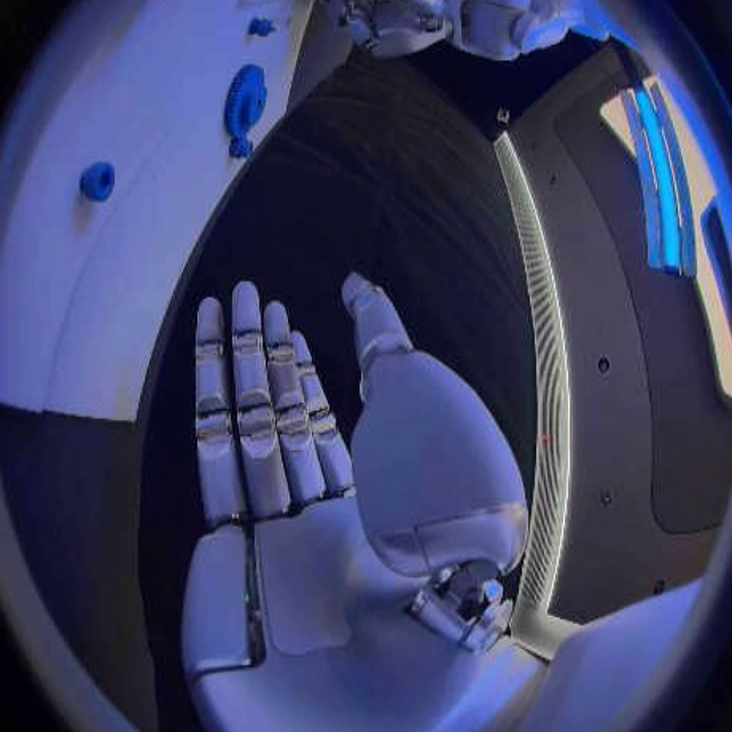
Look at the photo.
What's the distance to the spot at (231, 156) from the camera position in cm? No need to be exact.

15 cm

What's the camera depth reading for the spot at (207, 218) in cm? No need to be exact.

16 cm

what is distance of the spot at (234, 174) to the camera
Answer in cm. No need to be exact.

18 cm

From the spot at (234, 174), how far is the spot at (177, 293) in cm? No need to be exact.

13 cm

